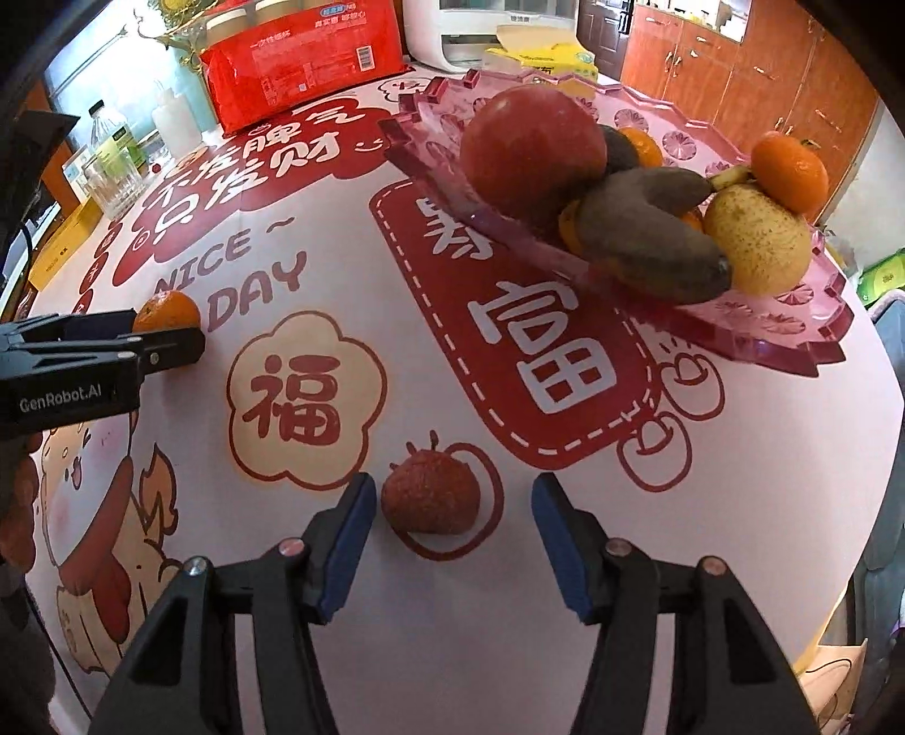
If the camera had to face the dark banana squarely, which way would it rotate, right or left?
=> right
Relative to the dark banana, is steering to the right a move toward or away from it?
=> toward
